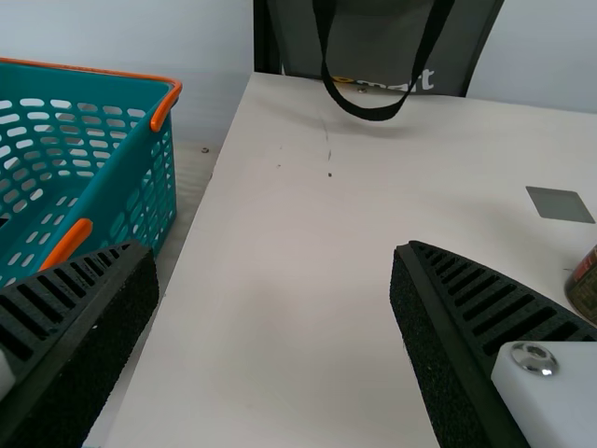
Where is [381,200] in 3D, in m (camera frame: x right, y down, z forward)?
(0.088, -0.019, 0.388)

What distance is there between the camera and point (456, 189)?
411mm

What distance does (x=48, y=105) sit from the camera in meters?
0.47

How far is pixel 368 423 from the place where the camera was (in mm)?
240

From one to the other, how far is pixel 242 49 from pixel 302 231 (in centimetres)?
51.4

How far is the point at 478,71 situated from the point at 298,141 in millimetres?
498

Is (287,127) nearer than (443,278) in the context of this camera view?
No

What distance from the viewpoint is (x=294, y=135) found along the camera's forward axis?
456 mm

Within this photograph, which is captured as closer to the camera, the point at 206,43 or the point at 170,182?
the point at 170,182

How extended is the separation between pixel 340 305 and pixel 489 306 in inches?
8.57

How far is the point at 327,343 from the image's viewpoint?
276mm

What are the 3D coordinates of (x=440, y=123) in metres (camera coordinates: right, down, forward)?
(0.197, -0.131, 0.503)

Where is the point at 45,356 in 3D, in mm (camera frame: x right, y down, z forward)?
(-50, 27, 70)

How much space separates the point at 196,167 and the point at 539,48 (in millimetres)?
678

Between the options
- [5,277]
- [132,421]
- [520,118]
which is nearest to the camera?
[132,421]

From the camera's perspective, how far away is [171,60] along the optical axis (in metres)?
0.74

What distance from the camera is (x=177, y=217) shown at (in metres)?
0.54

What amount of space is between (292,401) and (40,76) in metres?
0.48

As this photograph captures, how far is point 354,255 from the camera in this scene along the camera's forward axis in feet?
1.10

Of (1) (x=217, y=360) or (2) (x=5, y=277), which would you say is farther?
(2) (x=5, y=277)

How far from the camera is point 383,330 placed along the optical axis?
0.29 metres

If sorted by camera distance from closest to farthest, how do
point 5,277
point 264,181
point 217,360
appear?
1. point 217,360
2. point 264,181
3. point 5,277

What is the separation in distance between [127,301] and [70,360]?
27 mm
